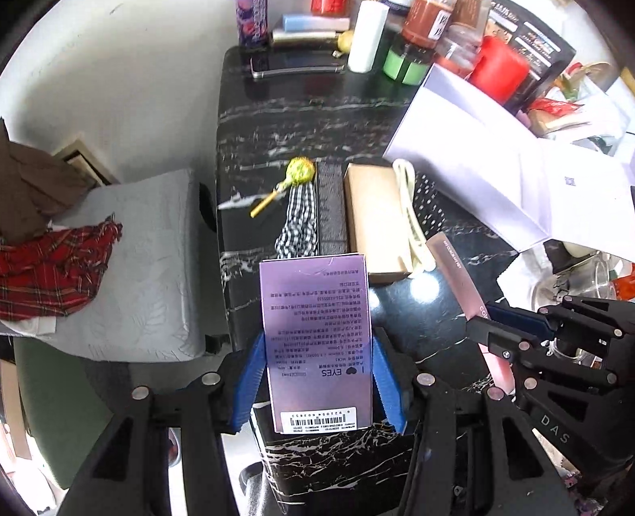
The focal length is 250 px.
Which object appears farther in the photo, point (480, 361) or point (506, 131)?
point (506, 131)

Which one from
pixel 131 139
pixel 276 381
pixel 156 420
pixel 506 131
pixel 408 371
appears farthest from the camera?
pixel 131 139

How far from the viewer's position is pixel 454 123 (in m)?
0.30

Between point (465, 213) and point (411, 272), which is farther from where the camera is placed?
point (465, 213)

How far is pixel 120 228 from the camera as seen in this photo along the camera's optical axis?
47.9 centimetres

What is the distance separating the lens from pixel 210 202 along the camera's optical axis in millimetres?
726

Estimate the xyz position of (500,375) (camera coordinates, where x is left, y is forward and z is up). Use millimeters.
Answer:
(-130, 125, -81)

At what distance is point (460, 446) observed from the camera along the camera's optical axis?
173mm

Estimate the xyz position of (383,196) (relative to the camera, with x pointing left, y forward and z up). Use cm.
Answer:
(-5.6, 19.9, 5.2)

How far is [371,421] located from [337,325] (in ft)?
0.17

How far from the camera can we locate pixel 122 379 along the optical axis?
656mm

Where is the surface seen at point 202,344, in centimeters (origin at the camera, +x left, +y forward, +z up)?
(25.6, 48.2, -19.0)

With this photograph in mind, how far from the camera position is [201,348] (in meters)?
0.47

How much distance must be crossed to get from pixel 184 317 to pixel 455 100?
660mm

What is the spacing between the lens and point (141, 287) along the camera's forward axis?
1.479 feet

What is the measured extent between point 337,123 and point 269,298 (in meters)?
0.25

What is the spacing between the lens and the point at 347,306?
0.354ft

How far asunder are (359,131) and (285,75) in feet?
0.52

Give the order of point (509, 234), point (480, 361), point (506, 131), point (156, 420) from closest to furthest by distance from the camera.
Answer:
1. point (156, 420)
2. point (480, 361)
3. point (509, 234)
4. point (506, 131)

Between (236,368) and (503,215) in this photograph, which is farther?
(503,215)

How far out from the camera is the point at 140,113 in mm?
405

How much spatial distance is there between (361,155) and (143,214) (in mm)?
541

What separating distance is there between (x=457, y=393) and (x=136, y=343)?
582 mm
